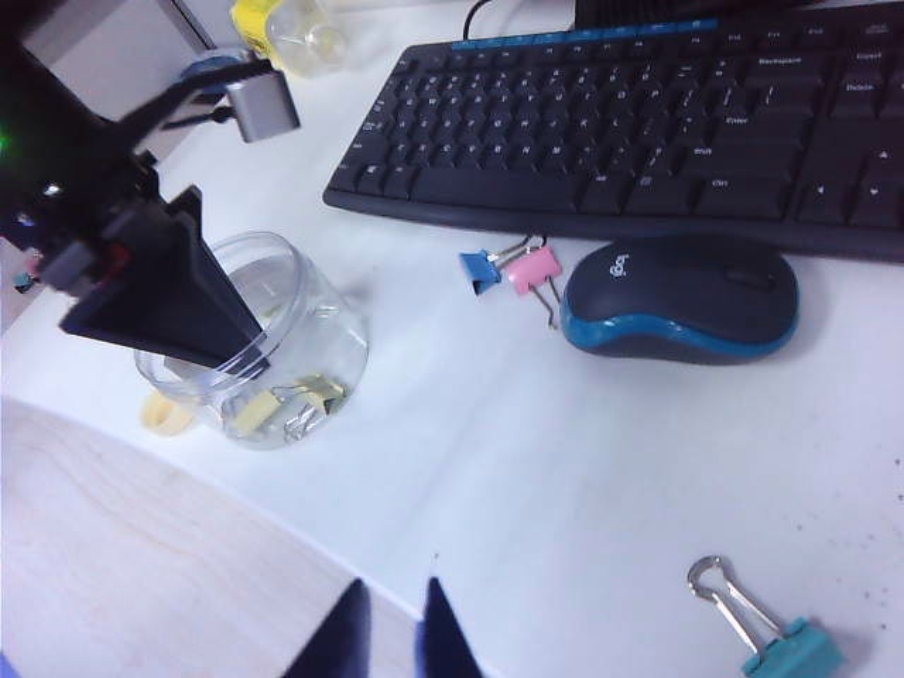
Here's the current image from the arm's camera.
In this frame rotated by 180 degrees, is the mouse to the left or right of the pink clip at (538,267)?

Left.

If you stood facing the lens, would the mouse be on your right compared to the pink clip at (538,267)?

No.

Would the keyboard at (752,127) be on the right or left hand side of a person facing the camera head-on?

Left.

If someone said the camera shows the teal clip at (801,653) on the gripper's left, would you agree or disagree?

Disagree.

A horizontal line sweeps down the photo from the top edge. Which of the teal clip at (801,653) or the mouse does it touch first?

The mouse.

